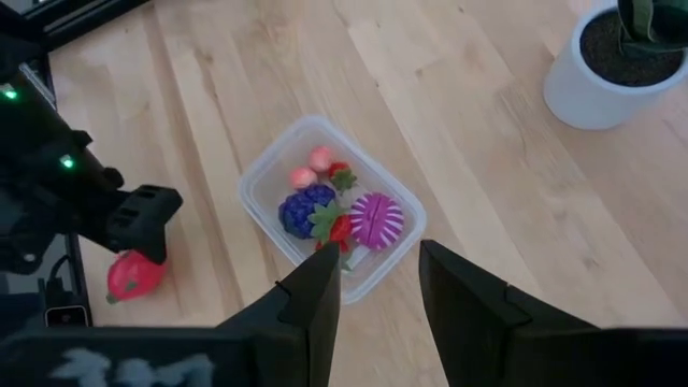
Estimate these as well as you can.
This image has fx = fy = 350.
Query: Would a move to the left bring the gripper in line with the strawberry @ (x=342, y=177)? Answer yes or no.
Result: yes
Query: Would a move to the left bring the gripper in line with the white pot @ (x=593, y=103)? Answer yes or no.
Result: no
Query: fingers to the pink-and-white striped fruit @ (x=376, y=214) how far
Result: about 21.9 cm
Query: would 12 cm of forward travel leave the gripper short of the white pot
Answer yes or no.
Result: yes
